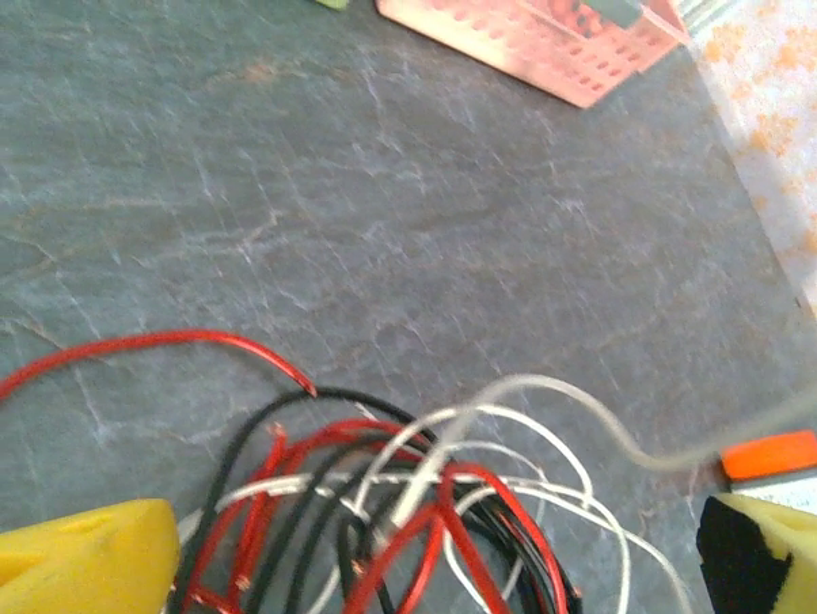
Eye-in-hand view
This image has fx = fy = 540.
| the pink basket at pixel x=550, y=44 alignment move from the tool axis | right 0.072 meters, up 0.087 meters |
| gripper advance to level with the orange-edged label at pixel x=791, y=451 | 0.169 meters |
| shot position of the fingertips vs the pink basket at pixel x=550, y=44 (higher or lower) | lower |
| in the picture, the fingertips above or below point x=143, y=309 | below |
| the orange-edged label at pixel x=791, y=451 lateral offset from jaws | right 0.199 meters |
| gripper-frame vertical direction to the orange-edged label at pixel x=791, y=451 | down |
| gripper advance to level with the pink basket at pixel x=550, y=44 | 0.313 meters |
